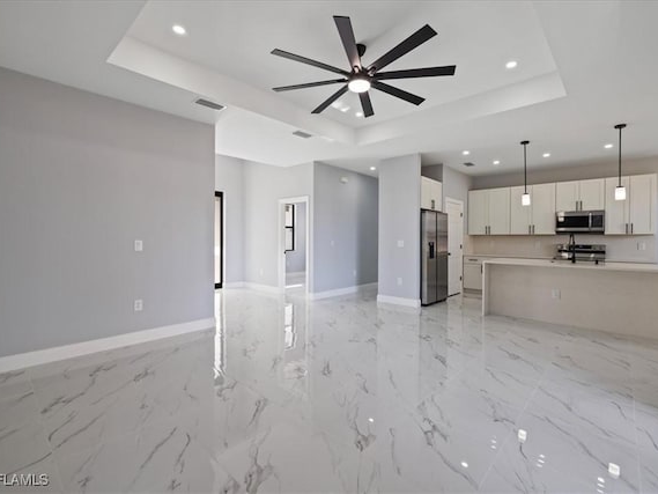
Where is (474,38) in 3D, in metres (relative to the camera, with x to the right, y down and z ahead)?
(1.28, -1.82, 2.80)

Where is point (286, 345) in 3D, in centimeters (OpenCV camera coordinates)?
(-49, 115, 382)

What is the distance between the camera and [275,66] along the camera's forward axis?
3372mm

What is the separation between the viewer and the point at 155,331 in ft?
13.1

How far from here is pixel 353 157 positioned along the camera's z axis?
6.16 meters

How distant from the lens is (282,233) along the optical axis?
24.3 ft

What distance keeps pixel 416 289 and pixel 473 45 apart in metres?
3.92

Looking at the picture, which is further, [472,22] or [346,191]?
[346,191]

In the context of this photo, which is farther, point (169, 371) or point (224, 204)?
point (224, 204)

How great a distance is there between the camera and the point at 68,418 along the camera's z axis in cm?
227

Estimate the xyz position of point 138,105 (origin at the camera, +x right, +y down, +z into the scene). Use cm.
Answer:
(-221, -164, 385)

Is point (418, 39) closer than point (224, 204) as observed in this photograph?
Yes

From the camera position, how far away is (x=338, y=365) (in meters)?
3.18

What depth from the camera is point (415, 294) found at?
230 inches

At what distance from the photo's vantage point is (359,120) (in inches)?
192

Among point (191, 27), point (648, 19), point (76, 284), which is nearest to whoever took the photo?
point (648, 19)

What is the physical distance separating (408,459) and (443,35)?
322 cm

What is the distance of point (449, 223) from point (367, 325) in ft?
10.9

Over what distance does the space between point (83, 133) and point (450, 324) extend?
16.5 ft

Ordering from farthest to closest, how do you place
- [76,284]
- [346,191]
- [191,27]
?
1. [346,191]
2. [76,284]
3. [191,27]

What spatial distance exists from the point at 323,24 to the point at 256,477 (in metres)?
3.24

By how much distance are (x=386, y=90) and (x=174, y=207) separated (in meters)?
2.92

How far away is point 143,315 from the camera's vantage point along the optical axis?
3929mm
